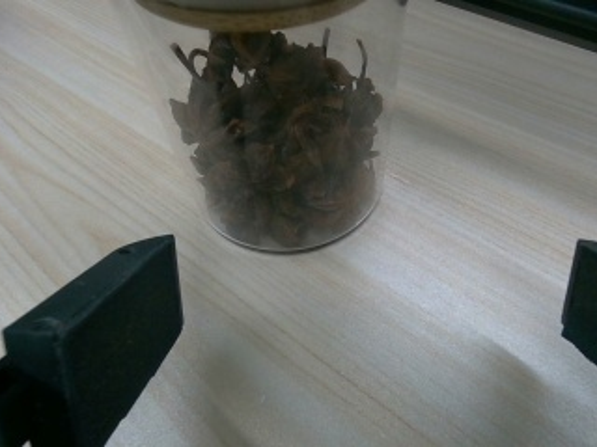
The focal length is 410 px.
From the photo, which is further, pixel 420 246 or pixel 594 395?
pixel 420 246

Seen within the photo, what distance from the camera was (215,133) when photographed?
0.315 feet

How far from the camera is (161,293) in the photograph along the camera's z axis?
80 mm

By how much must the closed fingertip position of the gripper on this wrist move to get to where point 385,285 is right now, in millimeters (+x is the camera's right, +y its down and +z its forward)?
(6, 10, 6)

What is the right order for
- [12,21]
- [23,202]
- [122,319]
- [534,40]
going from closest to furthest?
1. [122,319]
2. [23,202]
3. [534,40]
4. [12,21]

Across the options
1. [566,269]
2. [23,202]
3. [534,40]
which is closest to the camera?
[566,269]

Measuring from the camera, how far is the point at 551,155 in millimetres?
143

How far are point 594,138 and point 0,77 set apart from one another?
25.5 centimetres

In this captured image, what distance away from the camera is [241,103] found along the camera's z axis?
88 millimetres

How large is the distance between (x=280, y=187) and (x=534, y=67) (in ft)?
0.48

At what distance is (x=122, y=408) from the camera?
0.230ft

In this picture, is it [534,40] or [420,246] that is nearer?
[420,246]

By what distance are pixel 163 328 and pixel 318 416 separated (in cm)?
4.4

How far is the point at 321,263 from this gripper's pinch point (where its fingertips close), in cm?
1.7

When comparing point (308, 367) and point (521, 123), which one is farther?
point (521, 123)

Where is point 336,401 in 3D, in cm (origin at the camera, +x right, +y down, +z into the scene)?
(1.0, 4.4, 10.0)

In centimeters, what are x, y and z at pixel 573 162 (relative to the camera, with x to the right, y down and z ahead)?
(10.1, -2.2, 14.0)

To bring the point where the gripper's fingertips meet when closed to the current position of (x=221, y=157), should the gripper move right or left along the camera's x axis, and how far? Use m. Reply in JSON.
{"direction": "left", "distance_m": 0.038}

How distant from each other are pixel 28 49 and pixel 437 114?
19.7 cm

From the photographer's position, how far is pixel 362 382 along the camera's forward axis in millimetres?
102

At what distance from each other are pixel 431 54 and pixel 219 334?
15.6 cm

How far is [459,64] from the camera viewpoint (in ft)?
0.59

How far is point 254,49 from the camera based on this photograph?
0.258 ft

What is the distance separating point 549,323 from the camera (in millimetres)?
106

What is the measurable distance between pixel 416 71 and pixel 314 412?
0.487 feet

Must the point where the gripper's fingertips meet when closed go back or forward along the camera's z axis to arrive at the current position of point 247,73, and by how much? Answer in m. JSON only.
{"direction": "back", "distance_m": 0.029}

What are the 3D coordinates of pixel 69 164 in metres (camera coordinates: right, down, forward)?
(-0.084, -0.022, 0.157)
